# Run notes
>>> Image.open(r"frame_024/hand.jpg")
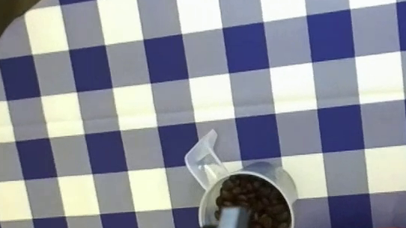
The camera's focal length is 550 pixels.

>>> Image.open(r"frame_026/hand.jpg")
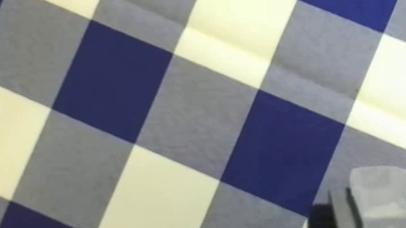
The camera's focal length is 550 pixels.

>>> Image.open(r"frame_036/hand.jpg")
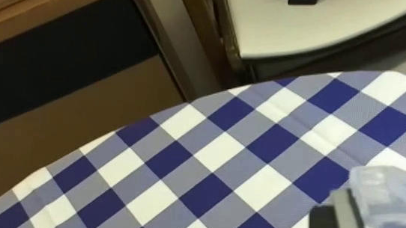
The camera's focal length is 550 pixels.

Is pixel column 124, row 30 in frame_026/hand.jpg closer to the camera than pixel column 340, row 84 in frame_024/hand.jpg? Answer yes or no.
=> Yes
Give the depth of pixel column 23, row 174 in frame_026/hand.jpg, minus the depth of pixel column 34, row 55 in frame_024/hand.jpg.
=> -34.8 cm
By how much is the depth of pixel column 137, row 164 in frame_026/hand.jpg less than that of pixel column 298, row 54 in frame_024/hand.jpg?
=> 26.6 cm
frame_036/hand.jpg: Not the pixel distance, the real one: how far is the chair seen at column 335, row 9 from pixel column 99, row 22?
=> 45.6 cm
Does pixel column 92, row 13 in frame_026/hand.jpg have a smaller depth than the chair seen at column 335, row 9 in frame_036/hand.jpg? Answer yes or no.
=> Yes
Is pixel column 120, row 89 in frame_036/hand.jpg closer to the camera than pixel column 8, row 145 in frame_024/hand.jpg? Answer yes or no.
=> No
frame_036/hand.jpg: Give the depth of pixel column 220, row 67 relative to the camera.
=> 109.9 cm
